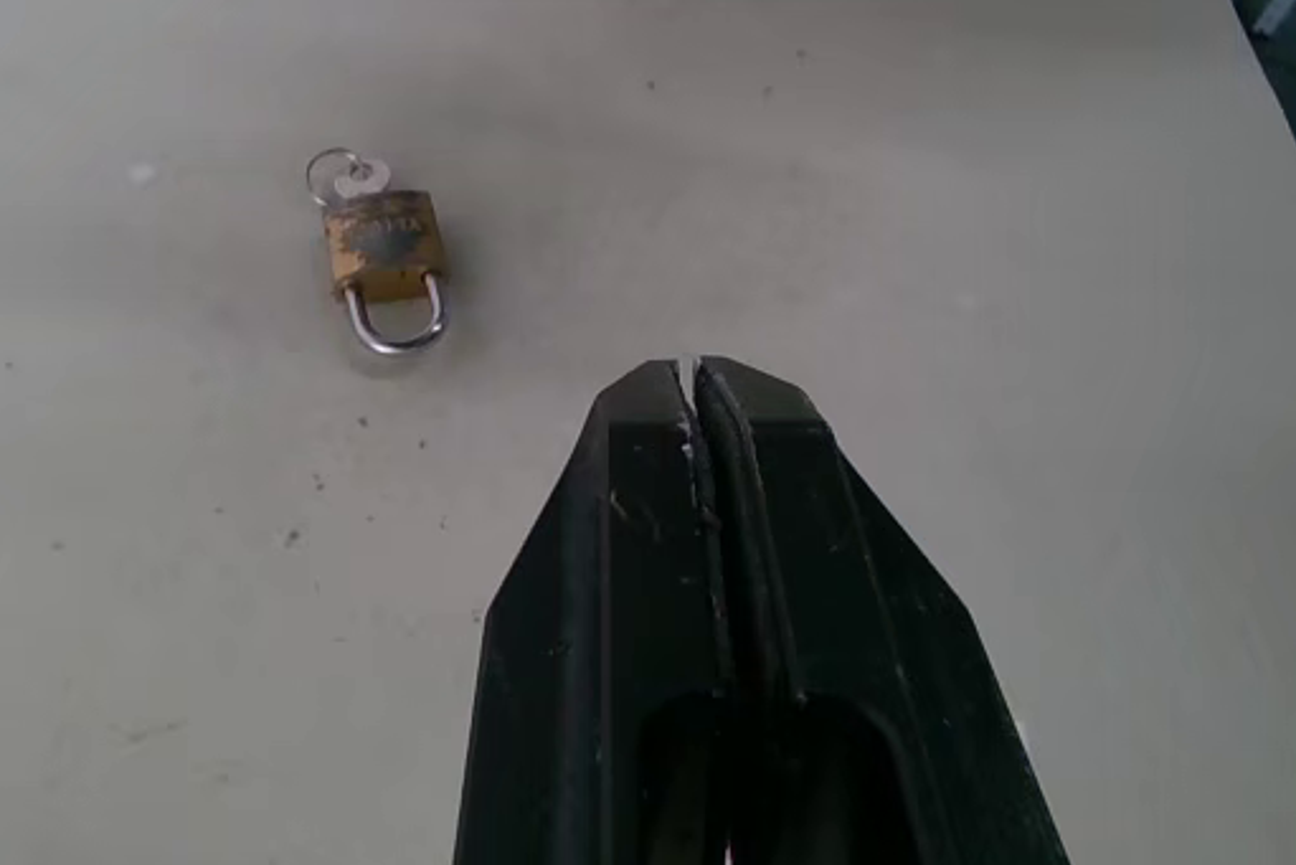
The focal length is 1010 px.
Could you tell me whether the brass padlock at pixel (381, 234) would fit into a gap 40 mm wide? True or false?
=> True.
